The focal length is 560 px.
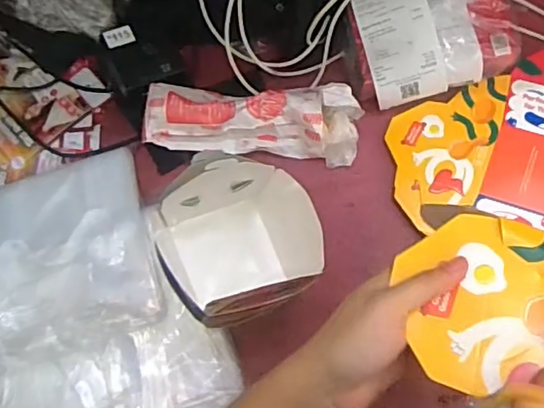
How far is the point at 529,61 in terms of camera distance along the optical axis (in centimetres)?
61.7

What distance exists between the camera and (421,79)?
0.601 m

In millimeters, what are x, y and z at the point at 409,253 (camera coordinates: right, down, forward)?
(81, 28, 318)

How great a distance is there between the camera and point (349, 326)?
28.9cm

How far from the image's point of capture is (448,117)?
0.622 meters

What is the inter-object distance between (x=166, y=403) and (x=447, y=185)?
1.222 feet

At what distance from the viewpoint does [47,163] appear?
690 millimetres

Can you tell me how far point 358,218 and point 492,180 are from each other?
0.503 ft

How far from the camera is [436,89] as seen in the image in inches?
23.97

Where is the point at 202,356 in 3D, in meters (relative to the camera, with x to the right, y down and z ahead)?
(-0.069, 0.159, 0.597)

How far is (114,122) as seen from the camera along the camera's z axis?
70.7 cm

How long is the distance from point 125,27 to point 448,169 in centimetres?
39.9

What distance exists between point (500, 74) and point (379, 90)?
0.482 ft

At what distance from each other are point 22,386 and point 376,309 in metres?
0.453

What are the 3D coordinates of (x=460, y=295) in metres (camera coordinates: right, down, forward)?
(0.105, 0.050, 0.301)

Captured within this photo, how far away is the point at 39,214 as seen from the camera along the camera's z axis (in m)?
0.650

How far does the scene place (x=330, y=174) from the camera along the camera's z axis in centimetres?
64.5

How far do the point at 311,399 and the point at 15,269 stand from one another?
431 mm
